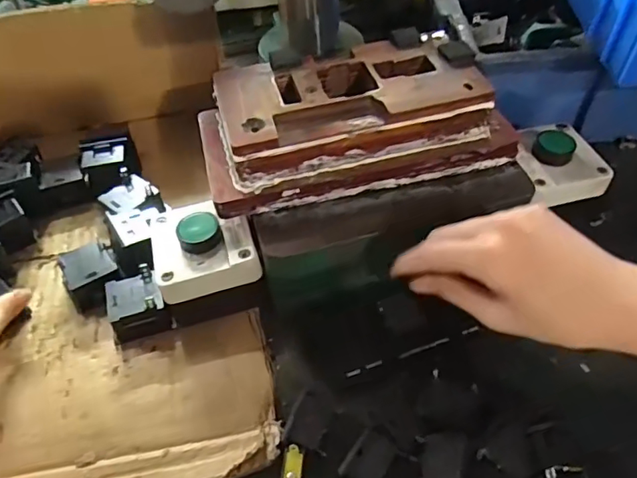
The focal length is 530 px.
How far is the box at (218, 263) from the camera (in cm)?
37.2
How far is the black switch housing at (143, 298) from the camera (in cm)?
36.8
